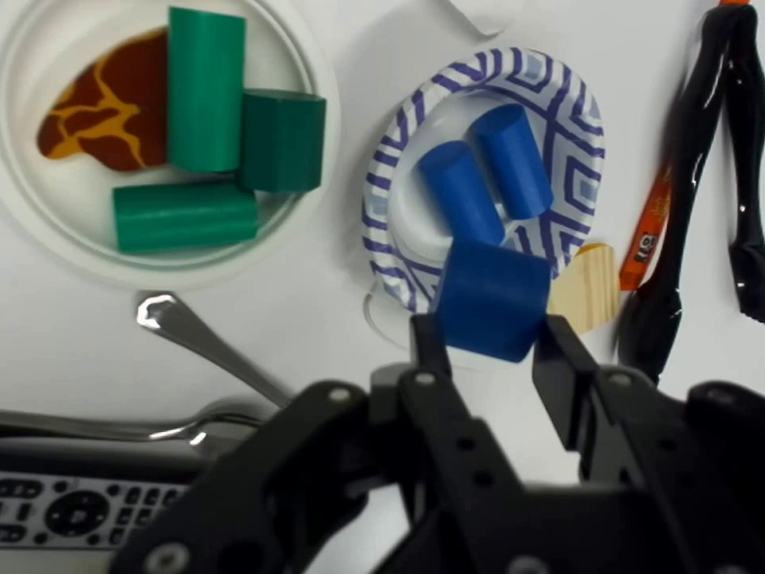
Q1. To centre the white bowl at (44, 38) by extending the frame, which side should I extend, right or left?
(1) left
(2) right
A1. (1)

Q2. Sorting objects by depth in ascending order, with depth measured from the camera, which comes first, the blue block at (490, 300) or the blue cylinder at (500, 128)?
(1) the blue block
(2) the blue cylinder
A2. (1)

